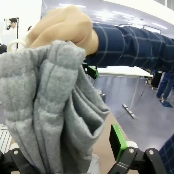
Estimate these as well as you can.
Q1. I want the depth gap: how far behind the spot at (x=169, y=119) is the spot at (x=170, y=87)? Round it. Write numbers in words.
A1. Fifty-four centimetres.

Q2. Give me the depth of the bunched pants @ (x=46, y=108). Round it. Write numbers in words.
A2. Seven centimetres.

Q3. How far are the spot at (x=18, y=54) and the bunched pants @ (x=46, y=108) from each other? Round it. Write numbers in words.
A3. Four centimetres.

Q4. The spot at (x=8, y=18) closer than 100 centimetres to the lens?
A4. No.

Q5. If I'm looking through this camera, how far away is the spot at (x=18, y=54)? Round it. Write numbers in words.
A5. Six centimetres.

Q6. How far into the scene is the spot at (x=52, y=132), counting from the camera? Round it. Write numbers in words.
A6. Seven centimetres.

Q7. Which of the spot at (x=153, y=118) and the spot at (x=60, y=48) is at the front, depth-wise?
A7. The spot at (x=60, y=48).

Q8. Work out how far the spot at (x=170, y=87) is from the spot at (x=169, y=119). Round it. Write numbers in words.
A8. Ninety-one centimetres.

